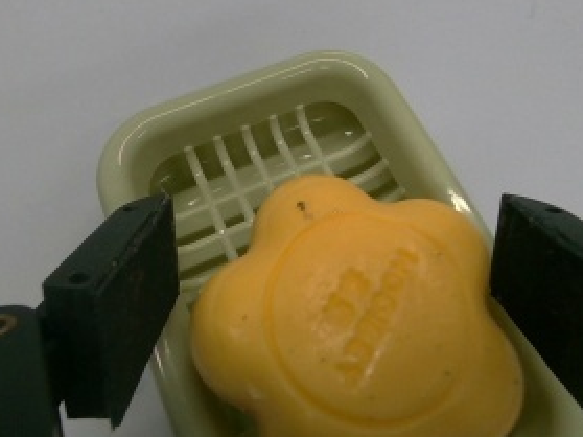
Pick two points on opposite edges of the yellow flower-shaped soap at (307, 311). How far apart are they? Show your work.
Real size ≈ 5.8 cm
Endpoints: (193, 311), (485, 311)
Size in pixels = 485 − 193 = 292 px
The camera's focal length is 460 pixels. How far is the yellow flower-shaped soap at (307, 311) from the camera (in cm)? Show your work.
Distance from the camera = focal length × real size ÷ size in pixels = 460 × 5.8 ÷ 292 = 9.1 cm
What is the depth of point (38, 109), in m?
0.157
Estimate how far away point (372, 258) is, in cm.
8.9
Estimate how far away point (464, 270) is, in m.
0.092
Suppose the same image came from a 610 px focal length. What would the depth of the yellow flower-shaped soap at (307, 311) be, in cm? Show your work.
Distance from the camera = focal length × real size ÷ size in pixels = 610 × 5.8 ÷ 292 = 12.1 cm
